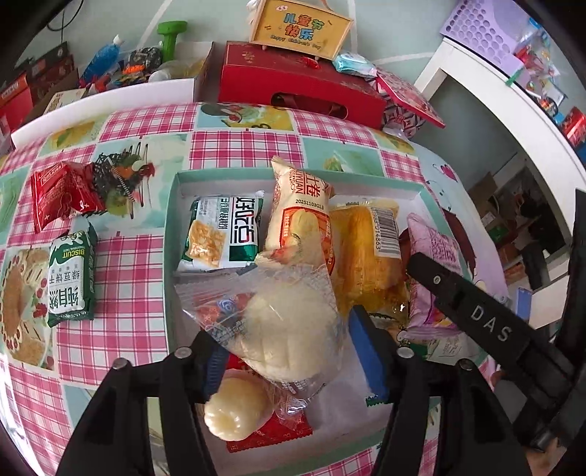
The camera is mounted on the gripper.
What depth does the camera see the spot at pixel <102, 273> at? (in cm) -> 13.2 cm
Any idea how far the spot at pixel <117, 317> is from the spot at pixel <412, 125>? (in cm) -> 70.3 cm
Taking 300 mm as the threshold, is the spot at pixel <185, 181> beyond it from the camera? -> No
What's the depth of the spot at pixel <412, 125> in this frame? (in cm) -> 47.9 cm
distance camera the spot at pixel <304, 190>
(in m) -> 0.158 m
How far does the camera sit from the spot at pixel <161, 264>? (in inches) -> 6.1 in
